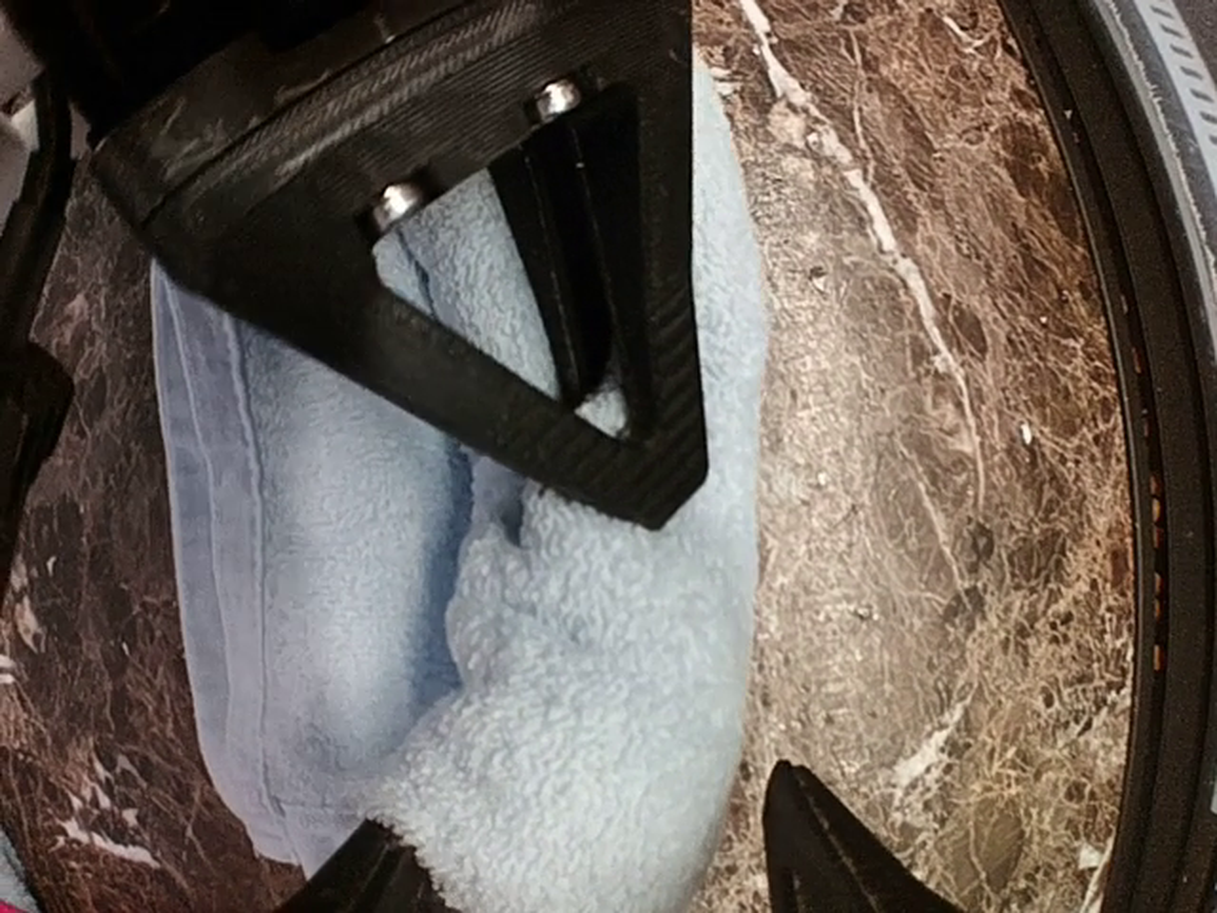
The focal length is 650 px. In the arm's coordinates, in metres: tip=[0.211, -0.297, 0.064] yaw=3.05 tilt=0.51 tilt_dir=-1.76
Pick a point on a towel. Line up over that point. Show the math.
Towel: at (400, 683)
Spot straight below the gripper: (607, 804)
Offset right in the picture ~ -0.039 m
Offset up in the picture ~ 0.012 m
Picture right, in the arm's axes = (cos(yaw), sin(yaw)) = (cos(3.05), sin(3.05)) = (-0.996, 0.091)
Picture up, in the arm's axes = (-sin(yaw), cos(yaw)) = (-0.091, -0.996)
Move = offset right * picture right + offset up * picture up = -0.039 * (-0.996, 0.091) + 0.012 * (-0.091, -0.996) = (0.038, -0.016) m
New position = tip + move = (0.211, -0.297) + (0.038, -0.016) = (0.249, -0.313) m
Length of the move = sqrt(0.038**2 + (-0.016)**2) = 0.041 m
Lined up to begin with (within 0.02 m)? 0.041 >= 0.02, so no
